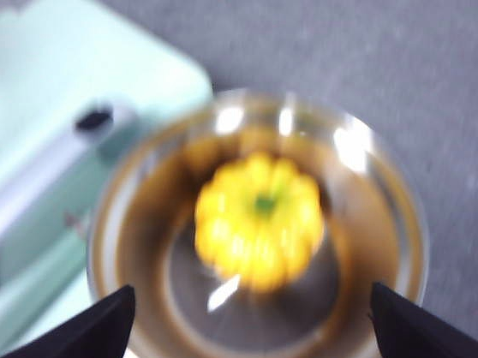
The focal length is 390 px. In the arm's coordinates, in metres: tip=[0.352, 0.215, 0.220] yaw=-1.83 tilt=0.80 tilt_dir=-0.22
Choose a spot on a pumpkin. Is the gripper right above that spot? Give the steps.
Pumpkin: at (258, 218)
Going straight down, the gripper lands at: (258, 337)
Gap right in the picture ≈ 0.001 m
Gap up in the picture ≈ 0.060 m
Picture right, in the arm's axes = (cos(yaw), sin(yaw)) = (cos(-1.83), sin(-1.83)) = (-0.256, -0.967)
Picture up, in the arm's axes = (-sin(yaw), cos(yaw)) = (0.967, -0.256)
Move = gap right × picture right + gap up × picture up = 0.001 × (-0.256, -0.967) + 0.060 × (0.967, -0.256) = (0.058, -0.016) m
New position = tip + move = (0.352, 0.215) + (0.058, -0.016) = (0.410, 0.199) m
Length of the move = √(0.058² + (-0.016)²) = 0.060 m
Lined up (within 0.02 m)? 0.060 ≥ 0.02, so no
